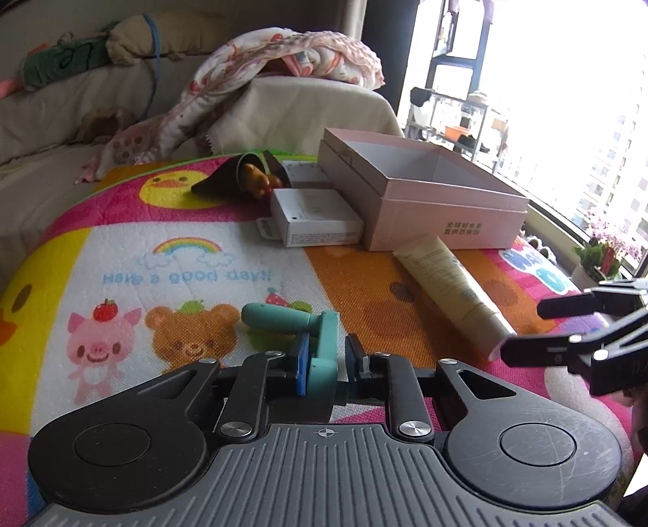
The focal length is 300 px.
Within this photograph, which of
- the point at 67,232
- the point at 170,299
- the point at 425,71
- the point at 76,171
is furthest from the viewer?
the point at 425,71

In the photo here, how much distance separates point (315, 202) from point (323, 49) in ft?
1.196

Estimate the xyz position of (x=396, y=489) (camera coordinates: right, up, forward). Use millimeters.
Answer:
(13, -40, 43)

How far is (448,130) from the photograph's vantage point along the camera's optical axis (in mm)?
2102

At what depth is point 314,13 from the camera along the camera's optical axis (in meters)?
0.740

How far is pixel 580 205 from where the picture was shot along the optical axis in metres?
1.571

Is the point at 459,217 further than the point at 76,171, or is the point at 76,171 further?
the point at 76,171

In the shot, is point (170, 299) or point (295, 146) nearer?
point (170, 299)

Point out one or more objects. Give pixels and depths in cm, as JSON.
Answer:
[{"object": "colourful play mat", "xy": [170, 260], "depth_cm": 20.5}, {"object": "white carton", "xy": [314, 217], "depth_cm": 24.7}]

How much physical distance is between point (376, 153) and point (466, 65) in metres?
2.701

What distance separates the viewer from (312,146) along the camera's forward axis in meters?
0.491

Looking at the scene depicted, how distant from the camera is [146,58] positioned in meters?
0.697

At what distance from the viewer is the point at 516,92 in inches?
71.50

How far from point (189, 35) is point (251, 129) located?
0.711 metres

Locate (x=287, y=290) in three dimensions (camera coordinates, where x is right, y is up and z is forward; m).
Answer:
(-0.025, -0.015, 0.206)

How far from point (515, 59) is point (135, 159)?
2779mm

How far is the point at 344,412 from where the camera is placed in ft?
0.446

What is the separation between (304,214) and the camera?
9.74 inches
